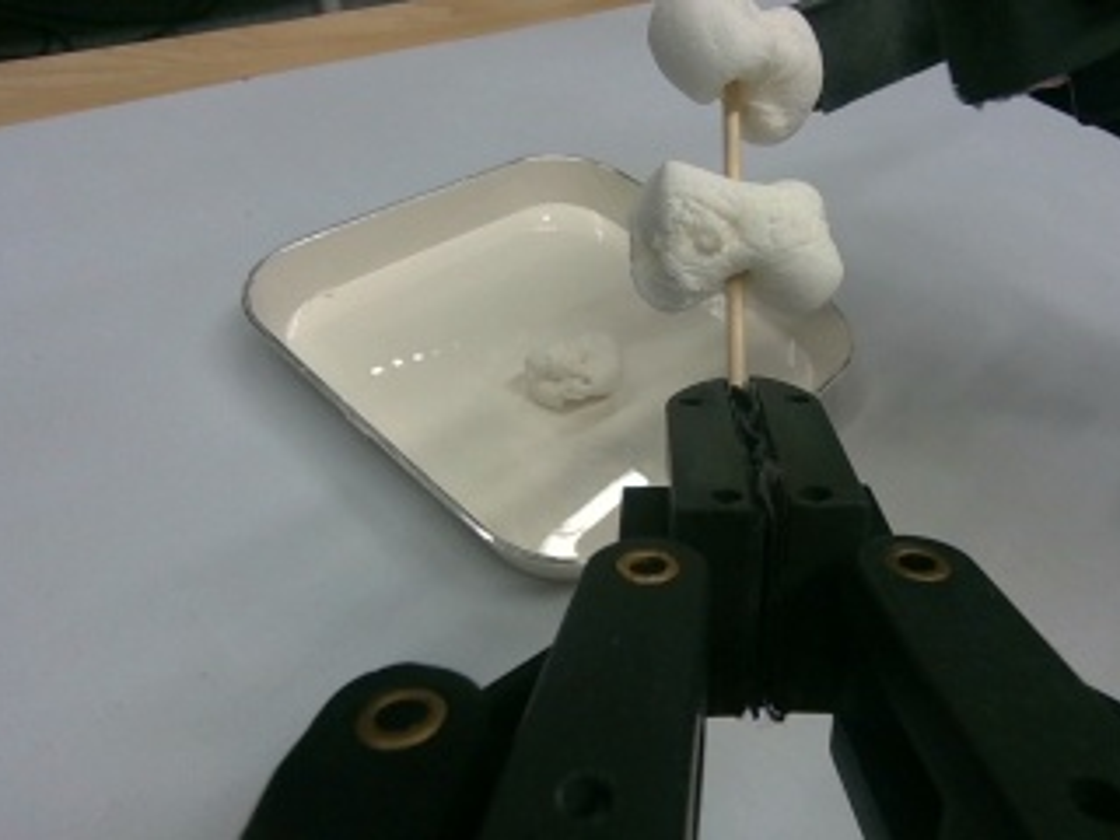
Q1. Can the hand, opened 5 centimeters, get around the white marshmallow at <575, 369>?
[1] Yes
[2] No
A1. [1]

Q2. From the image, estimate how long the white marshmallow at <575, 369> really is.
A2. 3 centimeters

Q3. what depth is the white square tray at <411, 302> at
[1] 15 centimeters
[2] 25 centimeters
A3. [2]

